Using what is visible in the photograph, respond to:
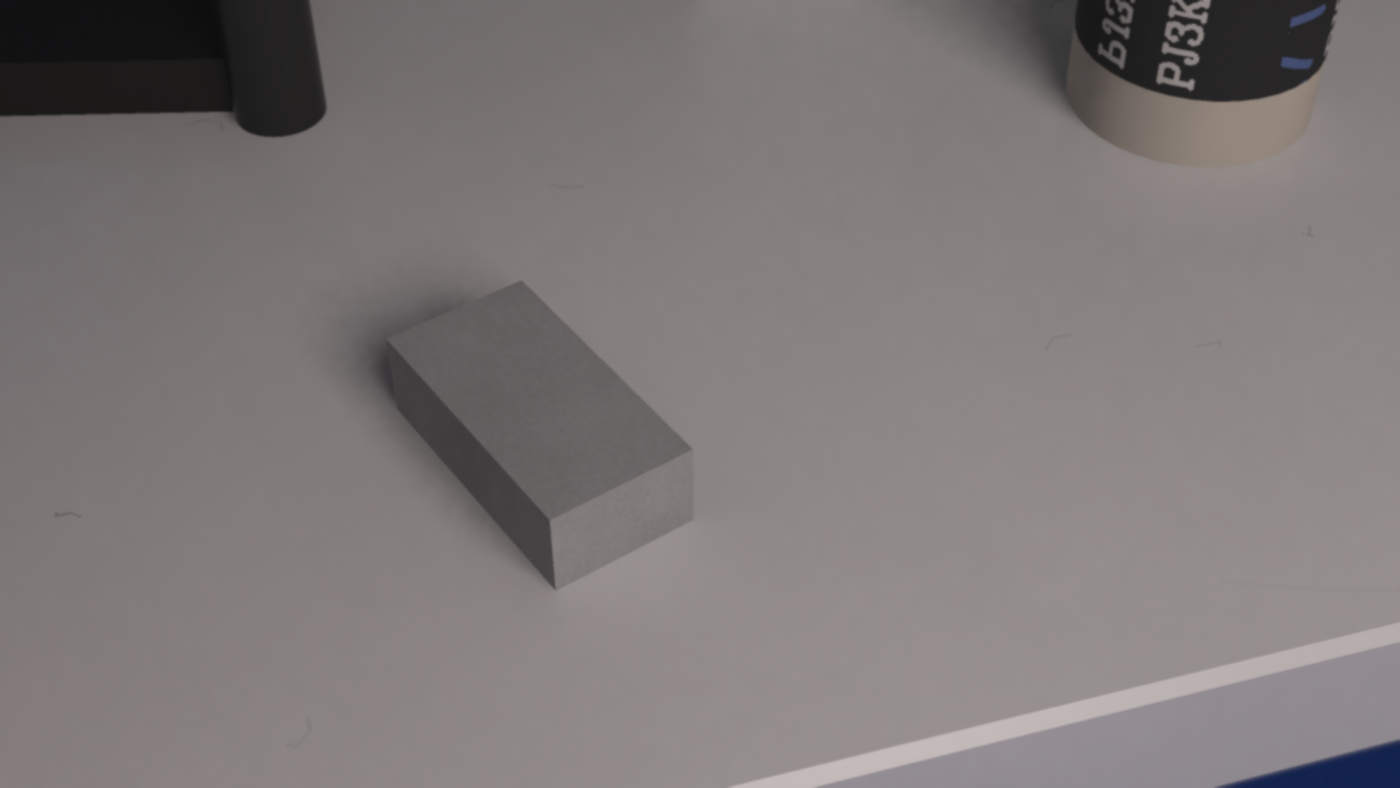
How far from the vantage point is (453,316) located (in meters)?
0.319

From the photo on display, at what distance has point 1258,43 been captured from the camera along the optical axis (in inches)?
13.98

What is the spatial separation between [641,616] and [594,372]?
0.135 feet

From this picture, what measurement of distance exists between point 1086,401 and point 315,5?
193 millimetres

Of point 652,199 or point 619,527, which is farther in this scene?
point 652,199

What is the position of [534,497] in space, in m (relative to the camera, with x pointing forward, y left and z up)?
(0.288, 0.024, -0.015)

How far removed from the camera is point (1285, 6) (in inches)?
13.82

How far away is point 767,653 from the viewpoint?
0.286m

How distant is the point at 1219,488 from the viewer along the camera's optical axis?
311mm

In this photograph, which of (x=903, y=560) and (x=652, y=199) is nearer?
(x=903, y=560)

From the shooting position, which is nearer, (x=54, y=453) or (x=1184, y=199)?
(x=54, y=453)

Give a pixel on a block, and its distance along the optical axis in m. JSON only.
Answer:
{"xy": [542, 433], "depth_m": 0.298}

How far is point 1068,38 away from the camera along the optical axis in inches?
16.03

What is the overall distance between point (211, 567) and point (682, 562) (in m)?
0.072

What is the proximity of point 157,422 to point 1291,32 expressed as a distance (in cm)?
21.2

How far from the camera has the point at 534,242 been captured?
0.358 metres

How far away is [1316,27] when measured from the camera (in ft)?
1.179

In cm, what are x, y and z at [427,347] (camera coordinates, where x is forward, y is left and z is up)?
(31.3, 4.4, 0.7)
